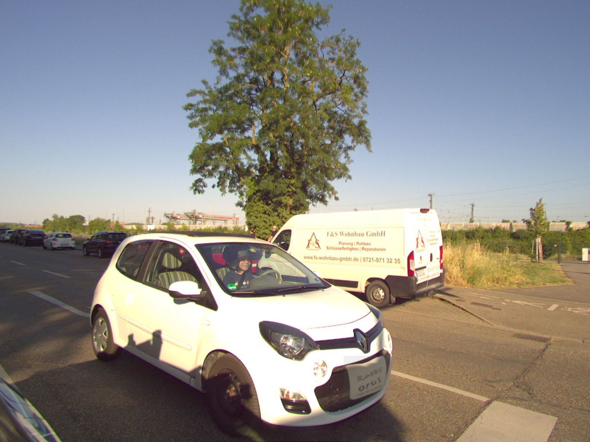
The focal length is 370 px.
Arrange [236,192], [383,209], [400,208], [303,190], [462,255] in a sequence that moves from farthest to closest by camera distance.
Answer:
1. [236,192]
2. [303,190]
3. [462,255]
4. [383,209]
5. [400,208]

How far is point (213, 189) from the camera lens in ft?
80.8

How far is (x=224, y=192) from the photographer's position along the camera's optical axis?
75.8 feet

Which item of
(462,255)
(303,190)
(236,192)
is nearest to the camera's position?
(462,255)

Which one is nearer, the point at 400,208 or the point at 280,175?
the point at 400,208

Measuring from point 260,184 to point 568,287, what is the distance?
50.5 ft

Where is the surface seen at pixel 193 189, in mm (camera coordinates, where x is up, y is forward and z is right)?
(1816, 22027, -6002)

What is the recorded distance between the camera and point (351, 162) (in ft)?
82.1

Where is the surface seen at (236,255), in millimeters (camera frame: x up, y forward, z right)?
(-381, 4207, -659)

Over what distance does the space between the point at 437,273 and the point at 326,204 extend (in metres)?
16.4

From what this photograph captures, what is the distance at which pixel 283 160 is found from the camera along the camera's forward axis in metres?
18.8

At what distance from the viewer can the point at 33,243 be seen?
121ft

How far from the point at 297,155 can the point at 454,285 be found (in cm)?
1163

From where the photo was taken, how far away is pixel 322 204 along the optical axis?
2580cm

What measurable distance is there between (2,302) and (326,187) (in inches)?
610

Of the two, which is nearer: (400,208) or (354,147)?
(400,208)

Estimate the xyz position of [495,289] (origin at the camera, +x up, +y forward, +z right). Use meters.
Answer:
(-2.14, 11.65, 6.48)

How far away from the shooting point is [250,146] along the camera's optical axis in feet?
69.0

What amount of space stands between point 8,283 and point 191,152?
424 inches

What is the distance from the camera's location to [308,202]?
75.0 ft

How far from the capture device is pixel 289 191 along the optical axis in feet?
69.7

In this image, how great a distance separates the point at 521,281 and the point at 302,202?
11474mm
